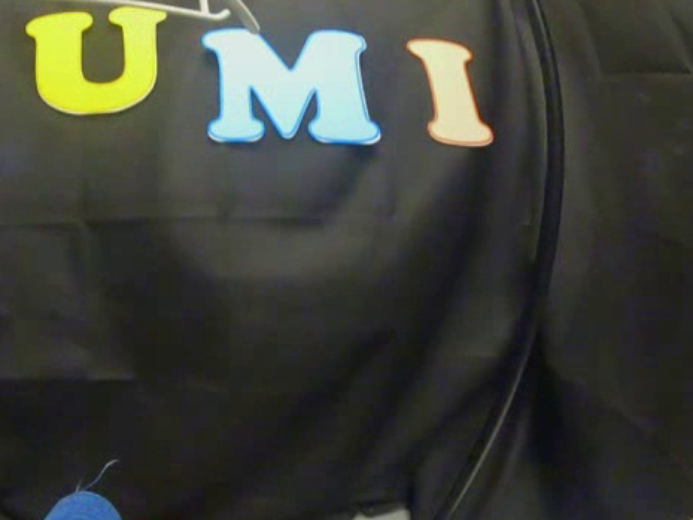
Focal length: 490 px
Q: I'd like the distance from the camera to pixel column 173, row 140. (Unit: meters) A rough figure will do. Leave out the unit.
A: 0.87
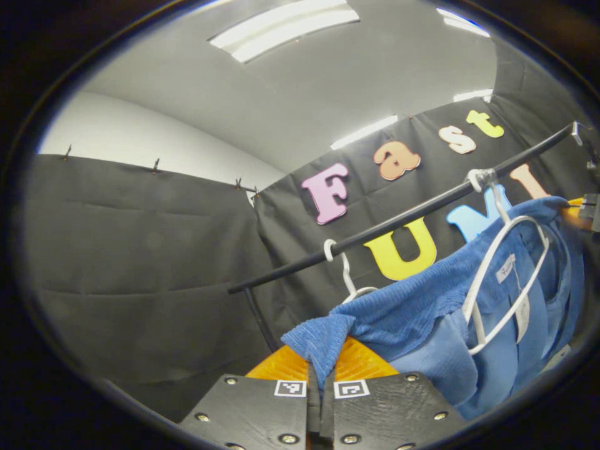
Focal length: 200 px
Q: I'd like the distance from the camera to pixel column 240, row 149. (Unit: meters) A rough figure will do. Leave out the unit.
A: 2.14
